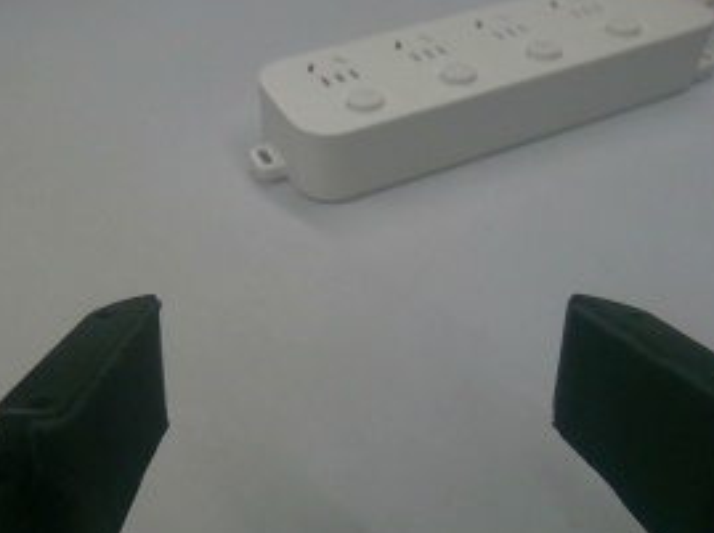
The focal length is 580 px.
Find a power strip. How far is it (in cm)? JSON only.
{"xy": [402, 102], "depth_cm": 21.9}
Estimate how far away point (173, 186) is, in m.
0.24
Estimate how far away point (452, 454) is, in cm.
15.4
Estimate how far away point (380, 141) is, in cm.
21.6
